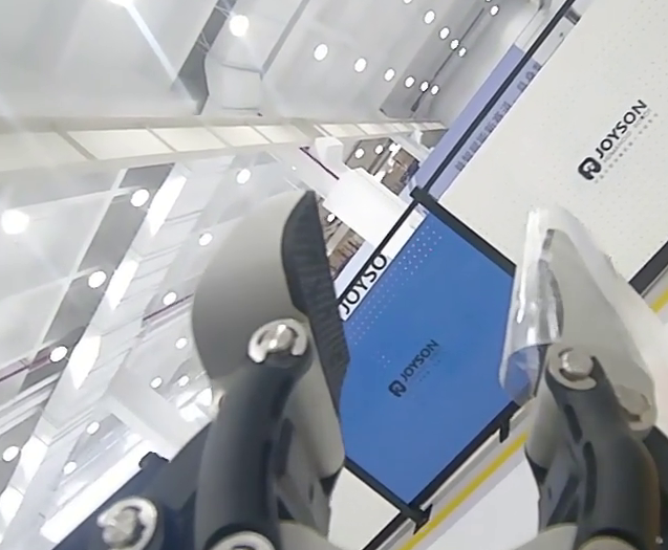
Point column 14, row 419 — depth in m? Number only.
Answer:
12.58
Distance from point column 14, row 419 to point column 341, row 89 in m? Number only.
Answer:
11.19
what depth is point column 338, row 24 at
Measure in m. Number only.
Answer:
12.45
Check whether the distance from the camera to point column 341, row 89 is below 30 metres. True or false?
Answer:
true
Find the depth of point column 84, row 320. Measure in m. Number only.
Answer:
12.89
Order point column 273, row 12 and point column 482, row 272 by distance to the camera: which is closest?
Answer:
point column 482, row 272
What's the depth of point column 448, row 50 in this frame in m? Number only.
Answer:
12.93
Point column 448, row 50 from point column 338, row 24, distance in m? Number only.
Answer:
3.03
